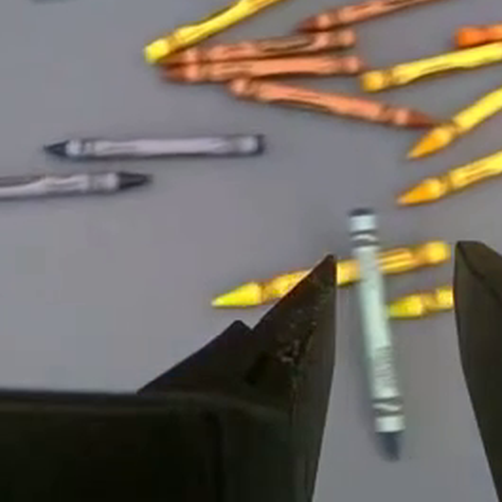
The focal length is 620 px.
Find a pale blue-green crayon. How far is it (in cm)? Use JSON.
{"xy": [370, 317], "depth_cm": 22.6}
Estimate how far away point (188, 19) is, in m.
0.293
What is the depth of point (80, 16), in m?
0.291
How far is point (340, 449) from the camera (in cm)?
21.5
